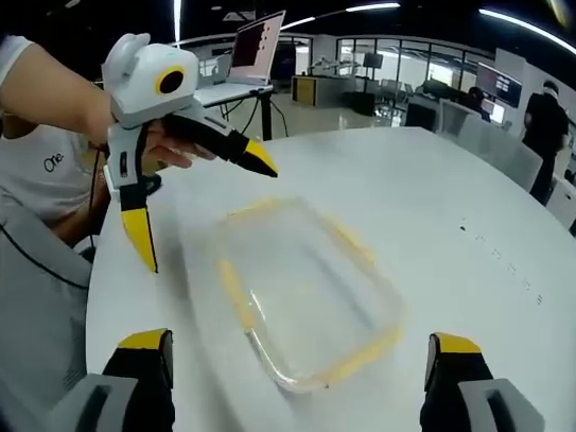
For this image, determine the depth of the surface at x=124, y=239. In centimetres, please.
29.9 centimetres
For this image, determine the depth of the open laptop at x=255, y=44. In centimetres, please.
54.3 centimetres
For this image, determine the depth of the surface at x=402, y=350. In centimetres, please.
16.9 centimetres
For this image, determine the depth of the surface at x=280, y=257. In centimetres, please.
27.3 centimetres
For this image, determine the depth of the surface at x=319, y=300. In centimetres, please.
22.4 centimetres
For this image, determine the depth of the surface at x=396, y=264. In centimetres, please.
25.7 centimetres
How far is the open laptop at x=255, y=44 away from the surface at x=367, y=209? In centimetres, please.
61.1 centimetres
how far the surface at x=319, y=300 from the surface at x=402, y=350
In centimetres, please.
10.4 centimetres
